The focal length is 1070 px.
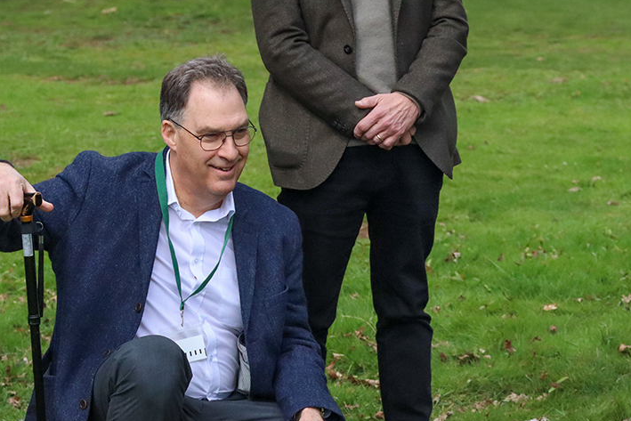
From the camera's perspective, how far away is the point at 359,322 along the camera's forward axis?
610 cm

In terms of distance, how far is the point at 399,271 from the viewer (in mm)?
4067

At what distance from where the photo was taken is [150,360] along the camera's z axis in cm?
319

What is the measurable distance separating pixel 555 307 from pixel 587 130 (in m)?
5.64

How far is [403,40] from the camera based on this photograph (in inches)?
160

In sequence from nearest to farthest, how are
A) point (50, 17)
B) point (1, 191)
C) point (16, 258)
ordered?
point (1, 191)
point (16, 258)
point (50, 17)

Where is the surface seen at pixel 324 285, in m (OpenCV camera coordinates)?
(0.03, 0.29, 4.09)

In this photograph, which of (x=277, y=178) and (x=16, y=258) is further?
(x=16, y=258)

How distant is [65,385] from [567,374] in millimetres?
2768

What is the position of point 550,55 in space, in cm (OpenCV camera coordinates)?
(362, -238, 1650)

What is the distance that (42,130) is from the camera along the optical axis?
11426mm

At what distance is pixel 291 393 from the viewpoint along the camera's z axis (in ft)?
11.3

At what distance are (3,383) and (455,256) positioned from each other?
10.6 ft

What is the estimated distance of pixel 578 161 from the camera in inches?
399

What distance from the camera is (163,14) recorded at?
19.9 meters

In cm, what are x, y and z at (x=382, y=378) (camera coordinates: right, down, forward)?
(26, 66, 419)

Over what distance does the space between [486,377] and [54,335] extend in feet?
8.22

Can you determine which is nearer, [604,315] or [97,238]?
[97,238]

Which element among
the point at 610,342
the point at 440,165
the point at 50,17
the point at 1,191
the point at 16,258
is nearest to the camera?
the point at 1,191

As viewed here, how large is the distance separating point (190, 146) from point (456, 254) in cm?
422

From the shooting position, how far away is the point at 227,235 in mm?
3512

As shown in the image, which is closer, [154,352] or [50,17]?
[154,352]

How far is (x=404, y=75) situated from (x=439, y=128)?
245mm
